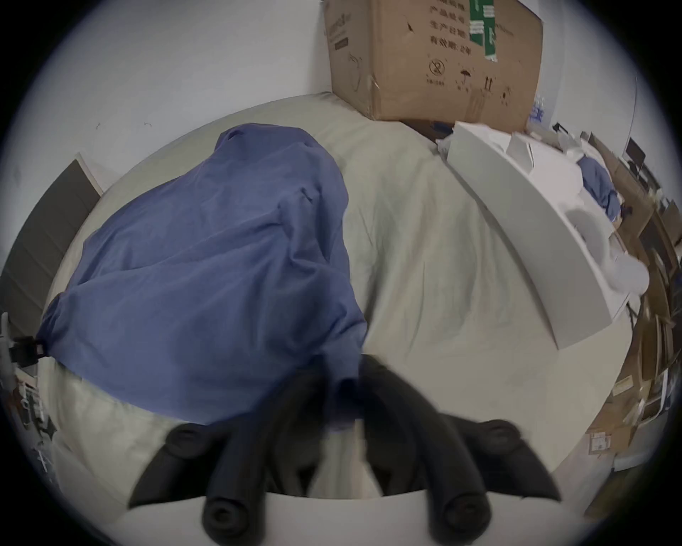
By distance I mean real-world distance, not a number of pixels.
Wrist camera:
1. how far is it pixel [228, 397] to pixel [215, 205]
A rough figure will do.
18 centimeters
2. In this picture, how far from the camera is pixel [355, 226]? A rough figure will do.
17 centimeters
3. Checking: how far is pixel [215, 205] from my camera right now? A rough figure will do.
18 centimeters
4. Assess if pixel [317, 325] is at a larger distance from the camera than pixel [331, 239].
No
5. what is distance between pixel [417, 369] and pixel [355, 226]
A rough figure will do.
12 centimeters
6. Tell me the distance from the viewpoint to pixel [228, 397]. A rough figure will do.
10 centimeters
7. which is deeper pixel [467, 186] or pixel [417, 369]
Pixel [467, 186]
